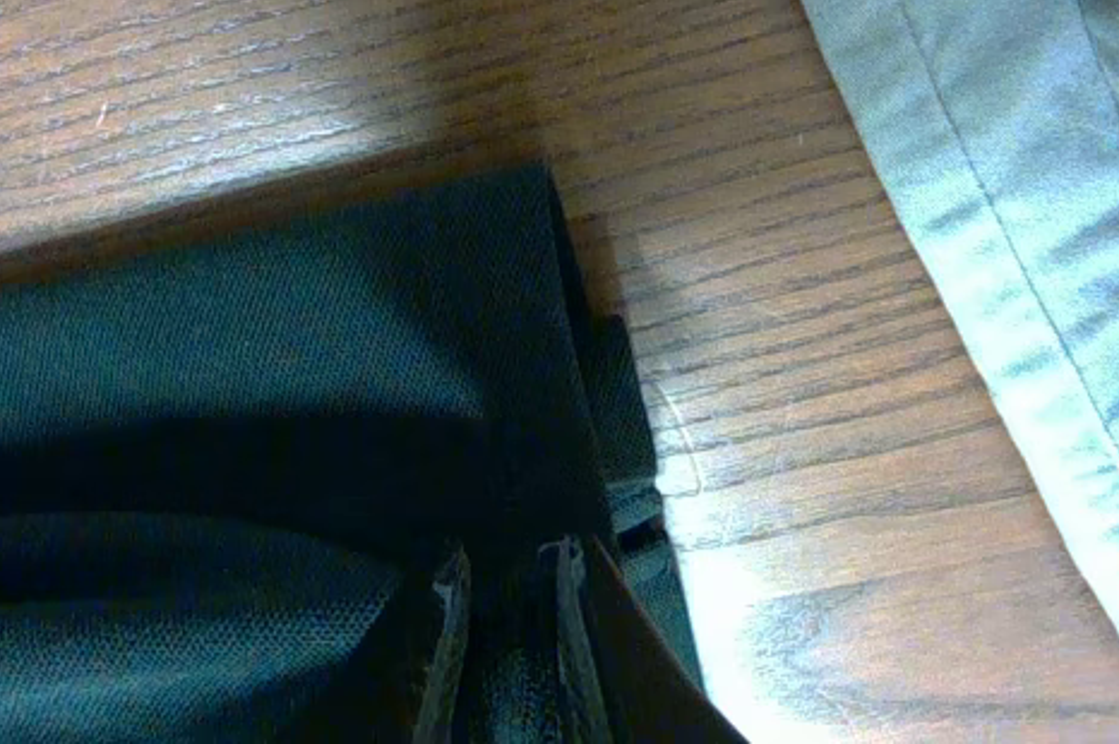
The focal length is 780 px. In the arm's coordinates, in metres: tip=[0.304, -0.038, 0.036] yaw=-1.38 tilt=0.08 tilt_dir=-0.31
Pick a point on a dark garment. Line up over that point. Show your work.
Dark garment: pixel (214, 493)
Where the gripper would land: (505, 436)
Offset right in the picture ~ -0.053 m
Offset up in the picture ~ -0.015 m
Picture right, in the arm's axes = (cos(yaw), sin(yaw)) = (cos(-1.38), sin(-1.38)) = (0.190, -0.982)
Picture up, in the arm's axes = (-sin(yaw), cos(yaw)) = (0.982, 0.190)
Move = offset right * picture right + offset up * picture up = -0.053 * (0.190, -0.982) + (-0.015) * (0.982, 0.190) = (-0.025, 0.049) m
New position = tip + move = (0.304, -0.038) + (-0.025, 0.049) = (0.279, 0.011) m
Length of the move = sqrt((-0.025)**2 + 0.049**2) = 0.055 m
Lined up before the move (within 0.02 m)? 0.055 >= 0.02, so no
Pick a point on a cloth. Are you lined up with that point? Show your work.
Cloth: pixel (1019, 1)
Where the gripper would land: (505, 436)
Offset right in the picture ~ 0.073 m
Offset up in the picture ~ 0.068 m
Picture right, in the arm's axes = (cos(yaw), sin(yaw)) = (cos(-1.38), sin(-1.38)) = (0.190, -0.982)
Picture up, in the arm's axes = (-sin(yaw), cos(yaw)) = (0.982, 0.190)
Move = offset right * picture right + offset up * picture up = 0.073 * (0.190, -0.982) + 0.068 * (0.982, 0.190) = (0.081, -0.059) m
New position = tip + move = (0.304, -0.038) + (0.081, -0.059) = (0.385, -0.097) m
Length of the move = sqrt(0.081**2 + (-0.059)**2) = 0.100 m
Lined up (within 0.02 m)? 0.100 >= 0.02, so no
